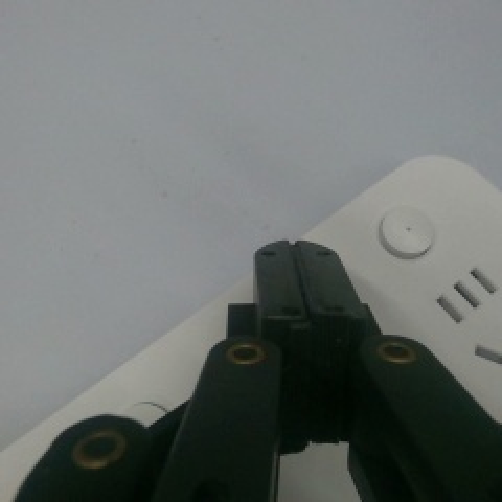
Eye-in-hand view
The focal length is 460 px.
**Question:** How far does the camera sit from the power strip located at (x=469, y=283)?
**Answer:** About 116 mm.

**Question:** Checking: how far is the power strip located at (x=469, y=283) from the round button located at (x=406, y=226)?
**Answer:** About 21 mm.

